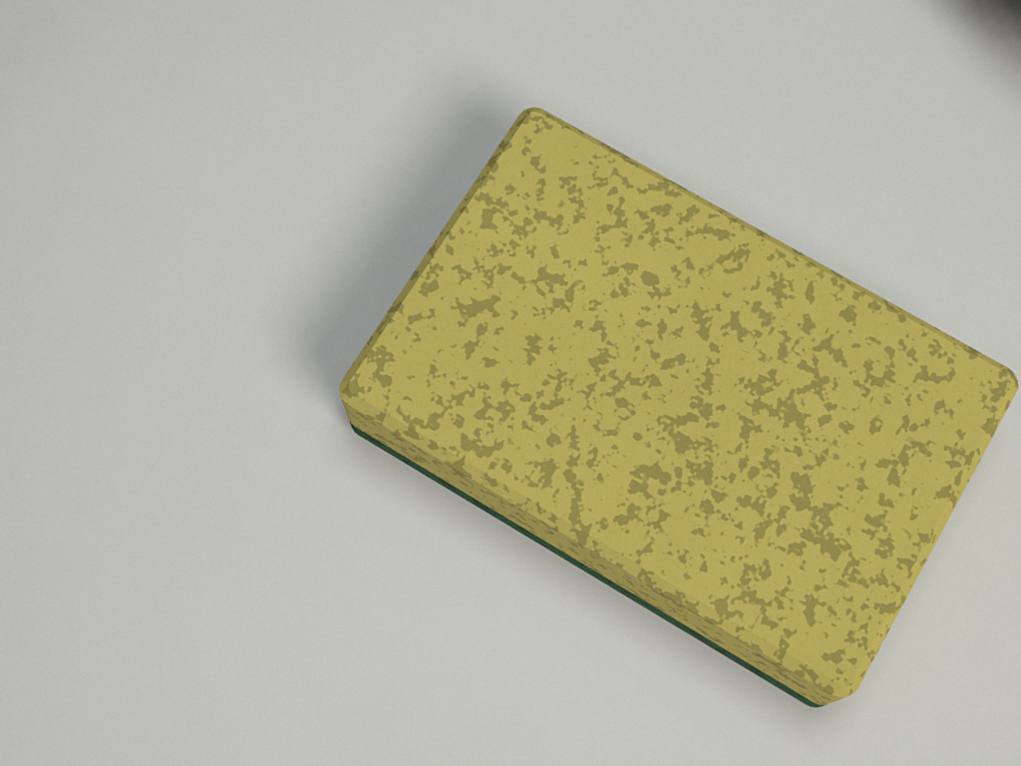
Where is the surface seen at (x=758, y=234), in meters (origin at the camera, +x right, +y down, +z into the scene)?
(0.050, -0.030, 0.307)

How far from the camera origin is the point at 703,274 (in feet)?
1.00

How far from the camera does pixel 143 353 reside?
0.33m

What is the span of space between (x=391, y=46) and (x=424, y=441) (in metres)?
0.10

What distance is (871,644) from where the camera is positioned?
0.28 m

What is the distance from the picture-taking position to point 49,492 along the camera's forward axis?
31.9 centimetres

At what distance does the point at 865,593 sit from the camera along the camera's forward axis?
0.941ft

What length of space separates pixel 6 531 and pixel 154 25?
0.12 m

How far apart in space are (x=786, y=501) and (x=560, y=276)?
62 millimetres

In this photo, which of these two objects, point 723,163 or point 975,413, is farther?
point 723,163

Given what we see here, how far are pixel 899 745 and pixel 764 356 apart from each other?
0.271 ft

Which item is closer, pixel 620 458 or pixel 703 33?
pixel 620 458

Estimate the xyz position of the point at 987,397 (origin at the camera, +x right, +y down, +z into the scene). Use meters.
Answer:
(0.093, 0.003, 0.298)

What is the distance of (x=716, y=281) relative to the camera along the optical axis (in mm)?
304

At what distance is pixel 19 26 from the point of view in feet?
1.15

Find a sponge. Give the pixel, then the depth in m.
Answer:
[679,406], 0.297 m

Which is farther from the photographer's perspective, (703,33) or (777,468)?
(703,33)

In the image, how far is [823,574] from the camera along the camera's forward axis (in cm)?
28.8
